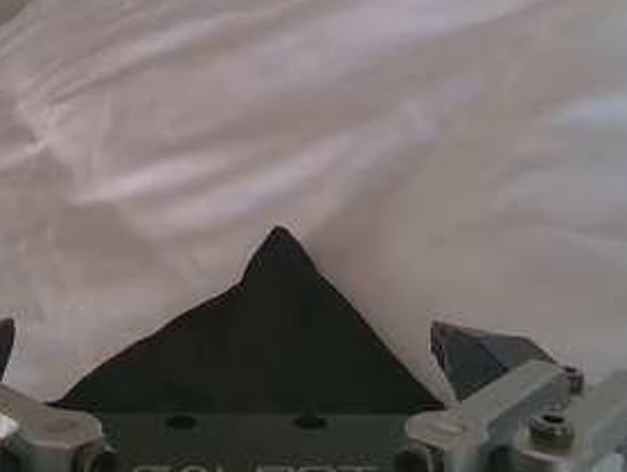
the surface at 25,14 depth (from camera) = 52.7 in
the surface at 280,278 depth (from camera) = 15.6 in
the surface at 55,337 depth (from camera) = 20.0 in
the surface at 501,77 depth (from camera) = 15.9 in
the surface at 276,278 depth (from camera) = 15.8 in
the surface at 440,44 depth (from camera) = 18.2 in
